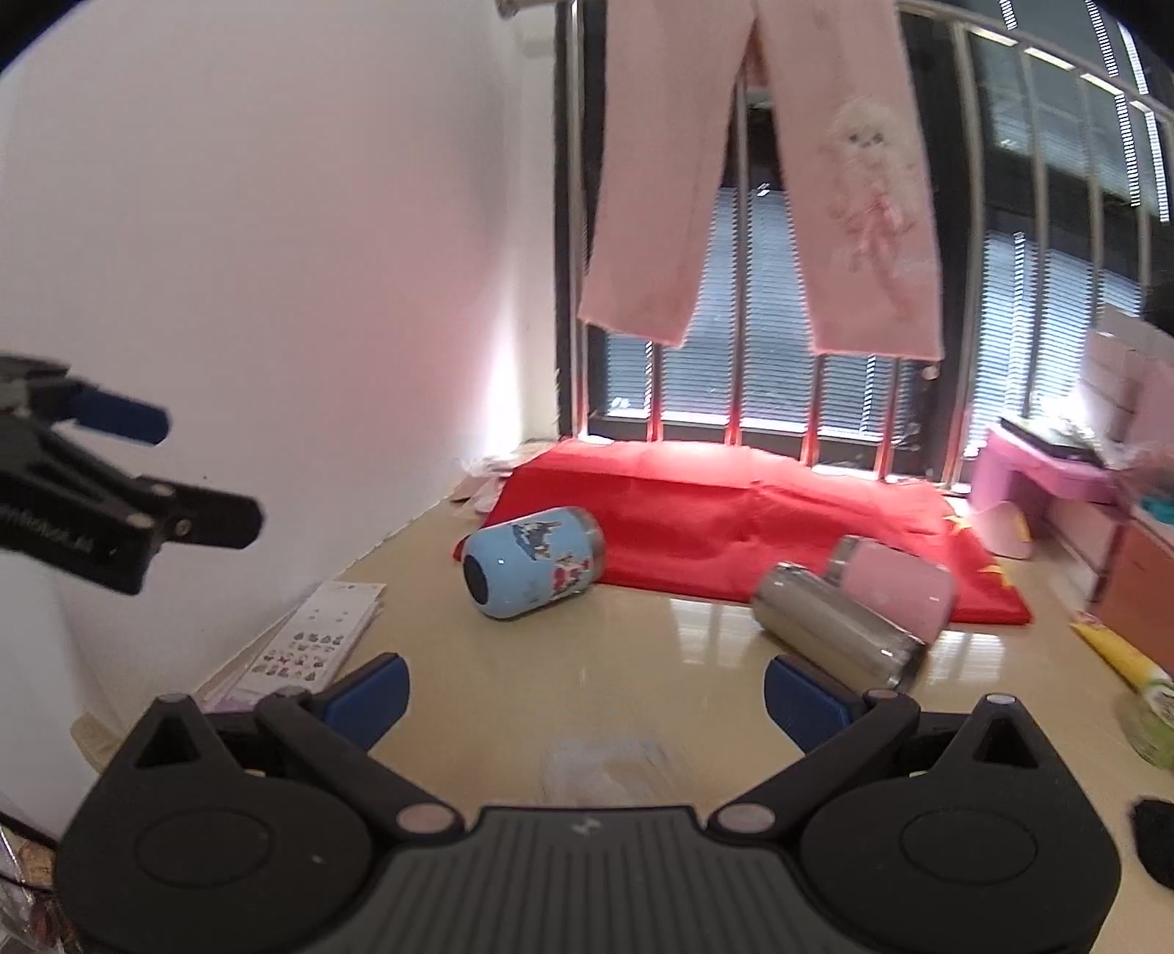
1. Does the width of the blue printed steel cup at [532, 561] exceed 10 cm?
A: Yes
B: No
B
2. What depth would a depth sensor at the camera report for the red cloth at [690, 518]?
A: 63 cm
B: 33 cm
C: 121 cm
A
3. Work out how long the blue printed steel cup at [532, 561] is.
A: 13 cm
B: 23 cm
A
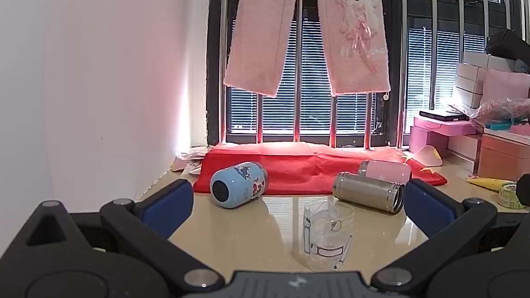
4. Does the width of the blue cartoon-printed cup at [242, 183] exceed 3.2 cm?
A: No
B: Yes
B
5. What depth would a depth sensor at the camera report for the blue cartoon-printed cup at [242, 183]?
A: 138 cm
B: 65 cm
B
